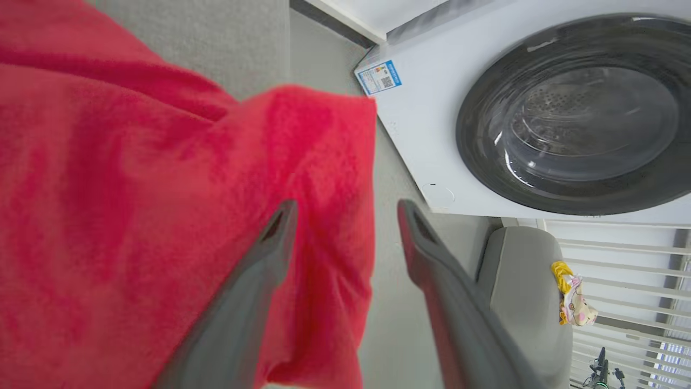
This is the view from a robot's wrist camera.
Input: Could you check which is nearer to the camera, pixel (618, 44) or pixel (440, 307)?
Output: I'd say pixel (440, 307).
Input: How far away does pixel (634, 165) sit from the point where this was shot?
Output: That's 44.9 cm.
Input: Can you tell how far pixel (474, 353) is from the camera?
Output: Roughly 5.7 cm.
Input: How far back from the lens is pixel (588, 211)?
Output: Approximately 51.8 cm.
